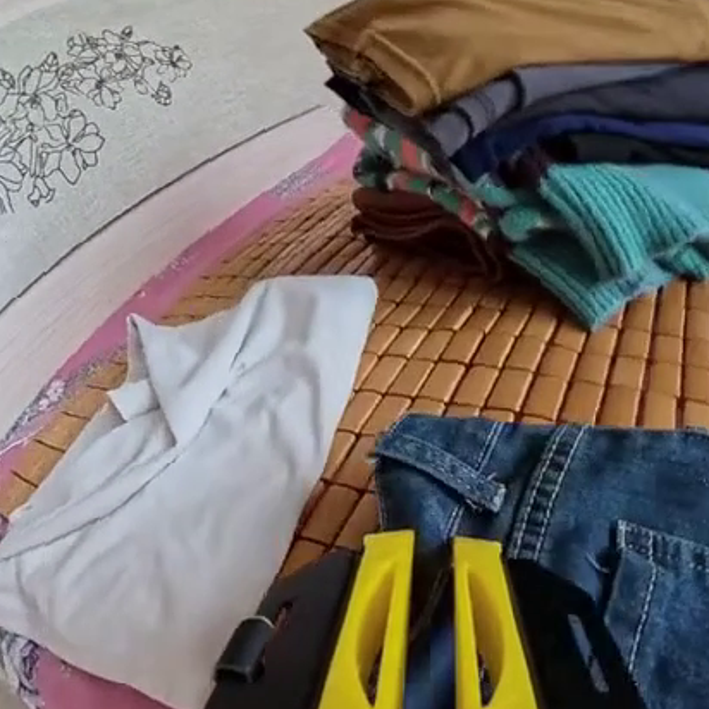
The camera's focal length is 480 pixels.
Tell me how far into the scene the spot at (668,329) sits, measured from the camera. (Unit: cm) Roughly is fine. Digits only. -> 35
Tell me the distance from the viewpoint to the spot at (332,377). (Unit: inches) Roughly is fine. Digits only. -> 15
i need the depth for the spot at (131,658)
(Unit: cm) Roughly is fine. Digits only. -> 23
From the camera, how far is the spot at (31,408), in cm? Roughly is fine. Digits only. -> 57
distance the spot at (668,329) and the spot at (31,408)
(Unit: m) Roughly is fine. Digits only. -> 0.71
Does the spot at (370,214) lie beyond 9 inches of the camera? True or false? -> true
